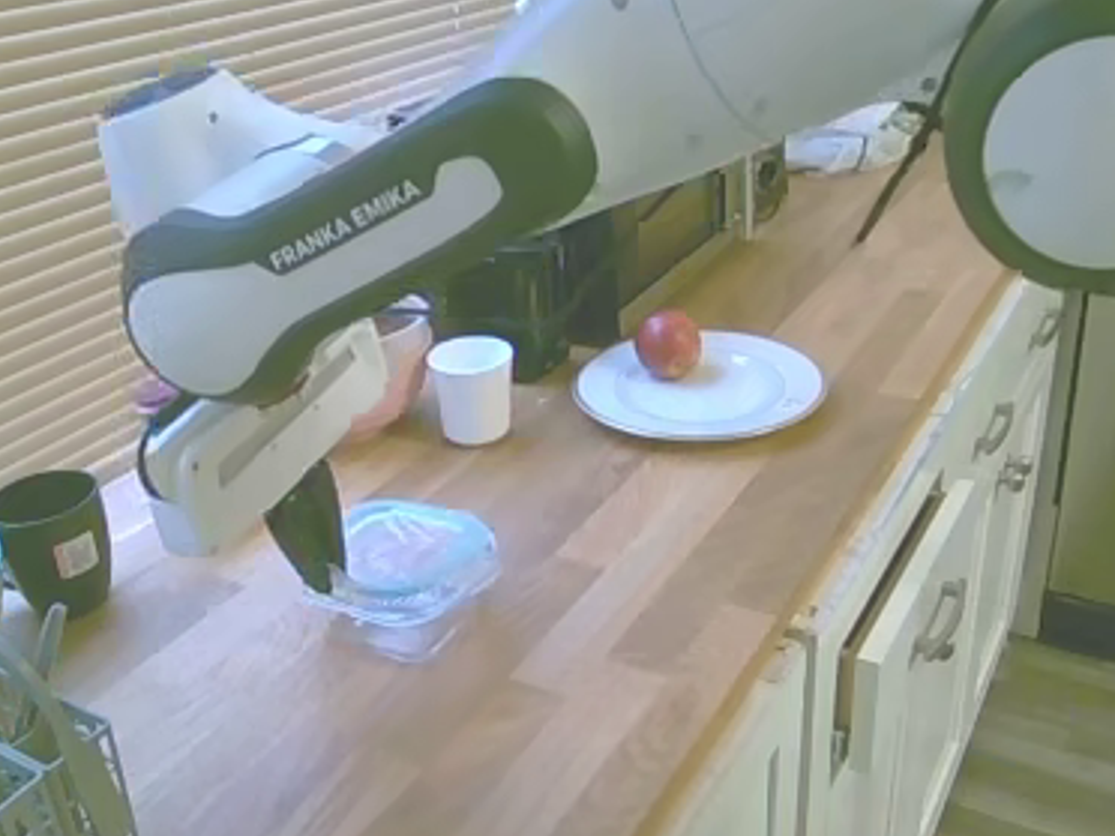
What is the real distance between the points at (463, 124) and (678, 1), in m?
0.093
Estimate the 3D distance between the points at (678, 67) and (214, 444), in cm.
36.6
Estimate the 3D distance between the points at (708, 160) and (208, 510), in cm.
36.5
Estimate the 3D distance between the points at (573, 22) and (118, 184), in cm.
29.5
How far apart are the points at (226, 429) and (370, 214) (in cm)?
24.8
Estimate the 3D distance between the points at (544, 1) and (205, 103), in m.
0.221
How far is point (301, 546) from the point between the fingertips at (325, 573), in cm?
4.2
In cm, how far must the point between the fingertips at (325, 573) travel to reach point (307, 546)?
4.5
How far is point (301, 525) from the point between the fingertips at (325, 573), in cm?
6.1
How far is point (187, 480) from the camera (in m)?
0.666
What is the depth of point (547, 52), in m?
0.457
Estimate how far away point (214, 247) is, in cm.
52.1
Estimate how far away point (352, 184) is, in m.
0.485
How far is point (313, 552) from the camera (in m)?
0.786
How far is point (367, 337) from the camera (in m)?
0.788
